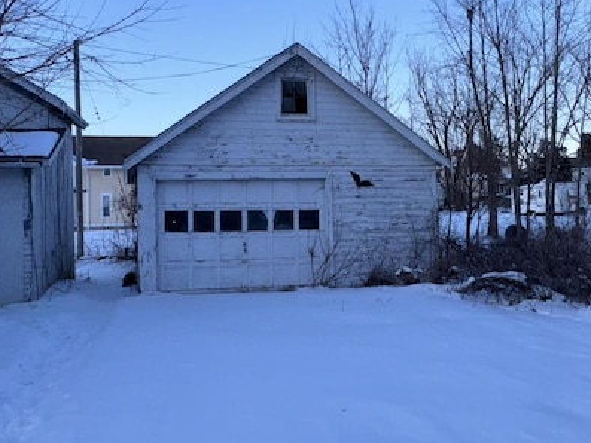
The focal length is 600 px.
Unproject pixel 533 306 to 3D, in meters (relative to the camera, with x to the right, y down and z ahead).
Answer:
(3.97, 1.42, 9.91)

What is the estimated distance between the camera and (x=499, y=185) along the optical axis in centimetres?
2586

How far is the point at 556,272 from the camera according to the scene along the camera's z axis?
10.6 meters

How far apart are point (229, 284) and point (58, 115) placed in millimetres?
5308

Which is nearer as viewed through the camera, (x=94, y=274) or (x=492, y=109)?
(x=94, y=274)

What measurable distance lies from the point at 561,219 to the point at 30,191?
75.6 feet

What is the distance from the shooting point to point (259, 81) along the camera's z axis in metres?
13.1

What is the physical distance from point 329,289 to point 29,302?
6.00 metres

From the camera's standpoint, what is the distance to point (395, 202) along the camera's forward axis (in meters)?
13.8

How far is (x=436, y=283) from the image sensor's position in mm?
13096

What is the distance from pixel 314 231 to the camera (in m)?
13.4

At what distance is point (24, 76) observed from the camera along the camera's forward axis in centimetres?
471

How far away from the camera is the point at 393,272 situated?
13644mm

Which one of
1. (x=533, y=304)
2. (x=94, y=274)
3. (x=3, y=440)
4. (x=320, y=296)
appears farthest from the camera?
(x=94, y=274)

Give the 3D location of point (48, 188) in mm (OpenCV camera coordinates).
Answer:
(-5311, -734, 13000)

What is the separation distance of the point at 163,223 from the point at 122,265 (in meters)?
6.95

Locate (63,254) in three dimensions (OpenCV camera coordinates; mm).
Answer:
(-5620, 797, 14710)

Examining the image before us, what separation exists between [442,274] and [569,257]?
2.97 m

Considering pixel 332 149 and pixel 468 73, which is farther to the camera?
pixel 468 73

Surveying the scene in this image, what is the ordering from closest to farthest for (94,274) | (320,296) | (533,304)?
(533,304)
(320,296)
(94,274)

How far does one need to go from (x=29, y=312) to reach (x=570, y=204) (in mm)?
29192

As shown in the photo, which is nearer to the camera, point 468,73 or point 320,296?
point 320,296

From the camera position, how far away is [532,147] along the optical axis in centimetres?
2331
